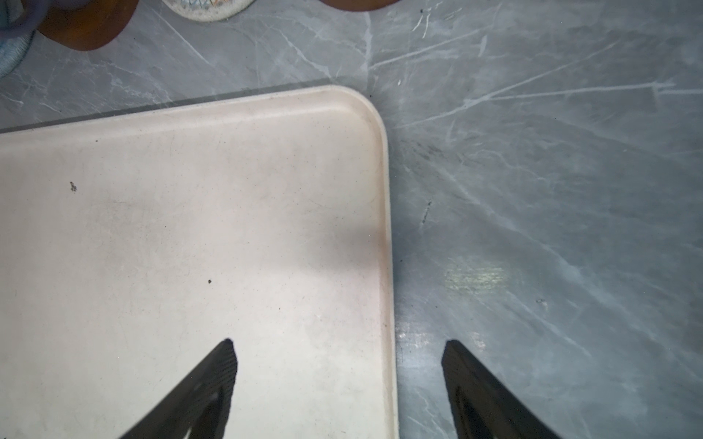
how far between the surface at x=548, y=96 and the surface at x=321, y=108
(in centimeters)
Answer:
Best guess: 12.9 cm.
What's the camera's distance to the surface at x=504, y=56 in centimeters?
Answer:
The surface at x=504, y=56 sits about 14.0 cm away.
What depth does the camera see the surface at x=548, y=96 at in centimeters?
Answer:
Close to 13.6 cm.
